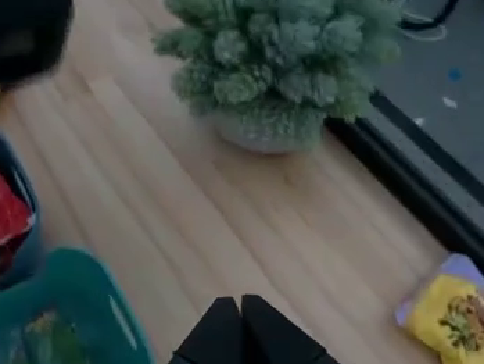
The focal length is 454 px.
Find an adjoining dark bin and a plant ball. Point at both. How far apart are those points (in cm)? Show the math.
Adjoining dark bin: pixel (25, 254), depth ≈ 25.8 cm
Plant ball: pixel (283, 47), depth ≈ 25.8 cm
Difference across the image ≈ 18.9 cm
Depth difference = 25.8 − 25.8 = 0.0 cm
Distance = √(difference across the image² + depth difference²) = √(18.9² + 0.0²) = 18.9 cm
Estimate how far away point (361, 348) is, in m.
0.294
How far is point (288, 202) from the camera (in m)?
0.347
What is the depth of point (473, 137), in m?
1.538
